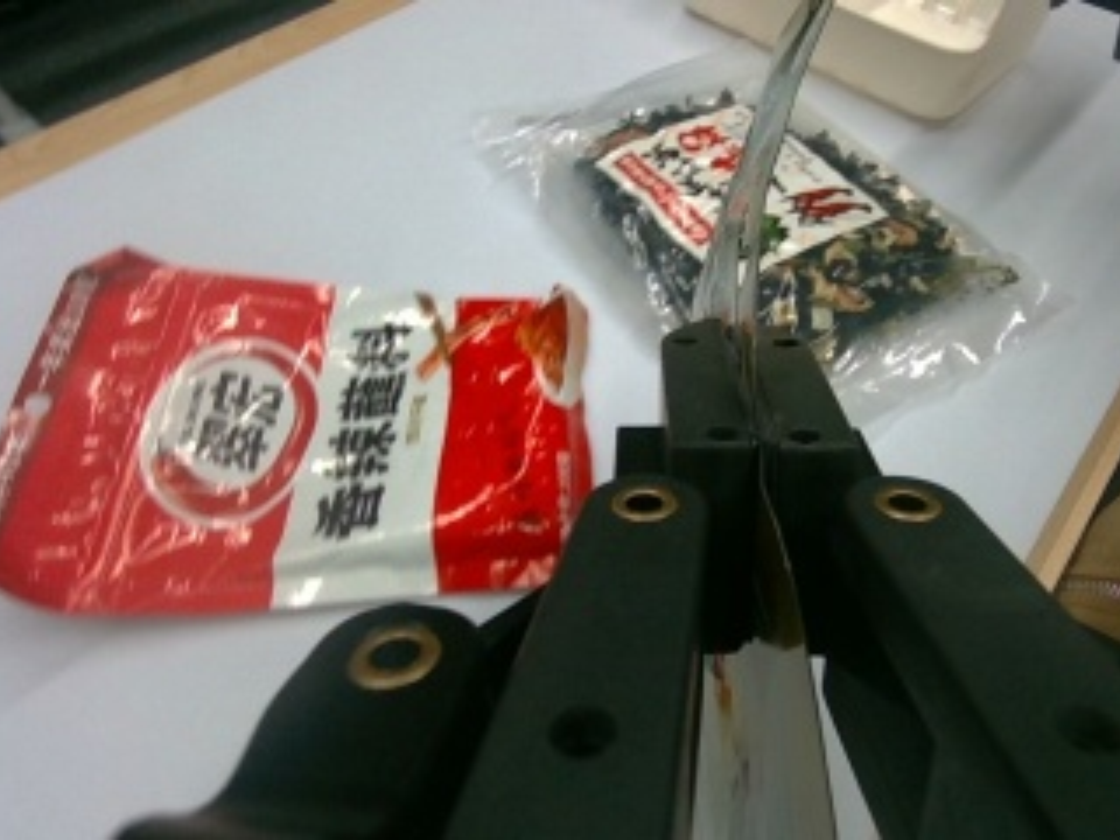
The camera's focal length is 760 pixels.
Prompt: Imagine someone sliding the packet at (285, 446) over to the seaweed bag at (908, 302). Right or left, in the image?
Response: right

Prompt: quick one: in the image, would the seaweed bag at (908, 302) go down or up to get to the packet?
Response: down

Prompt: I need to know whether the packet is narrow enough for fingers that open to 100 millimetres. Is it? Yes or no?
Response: no

